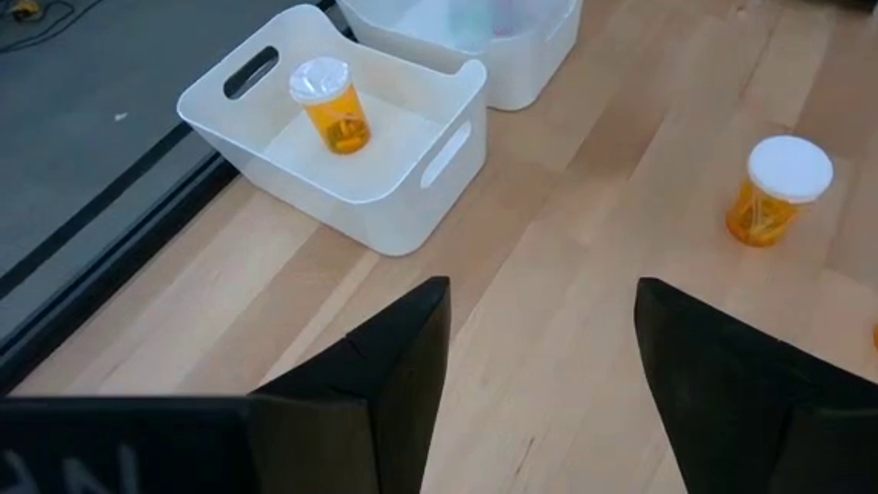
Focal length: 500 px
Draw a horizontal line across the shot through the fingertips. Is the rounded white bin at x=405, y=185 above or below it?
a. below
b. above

b

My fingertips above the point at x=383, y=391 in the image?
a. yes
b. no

a

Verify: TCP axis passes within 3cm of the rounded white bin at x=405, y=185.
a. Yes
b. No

b

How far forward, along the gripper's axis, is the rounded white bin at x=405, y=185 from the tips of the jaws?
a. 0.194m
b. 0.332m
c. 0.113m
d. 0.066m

a

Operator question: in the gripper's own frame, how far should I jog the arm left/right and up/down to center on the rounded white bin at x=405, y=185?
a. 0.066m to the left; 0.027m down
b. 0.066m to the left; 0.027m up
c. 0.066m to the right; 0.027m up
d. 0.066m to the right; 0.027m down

a

